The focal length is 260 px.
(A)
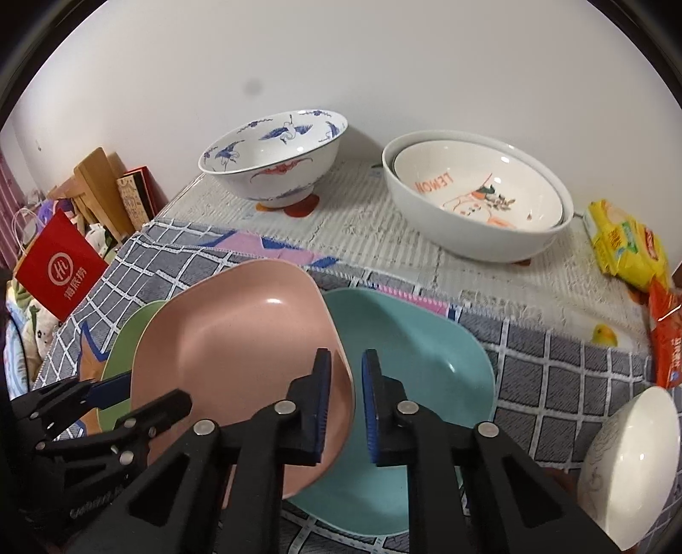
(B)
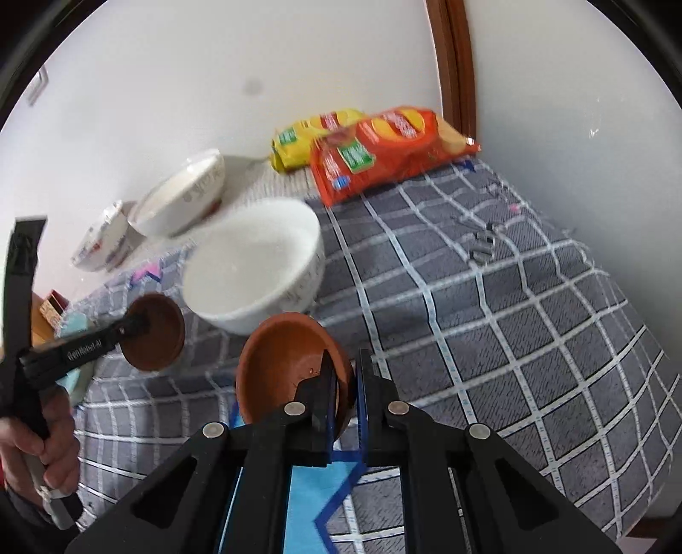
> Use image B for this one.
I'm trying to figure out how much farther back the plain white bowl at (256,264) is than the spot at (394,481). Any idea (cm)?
about 10.5 centimetres
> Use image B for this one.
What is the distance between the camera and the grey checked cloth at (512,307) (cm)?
about 16.9 centimetres
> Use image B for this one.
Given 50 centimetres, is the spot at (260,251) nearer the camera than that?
yep
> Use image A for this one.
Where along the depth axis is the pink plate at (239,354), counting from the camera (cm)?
about 14.9 centimetres
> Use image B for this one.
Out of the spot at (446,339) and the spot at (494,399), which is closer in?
the spot at (494,399)
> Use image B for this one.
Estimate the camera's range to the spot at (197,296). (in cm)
about 18.1 centimetres
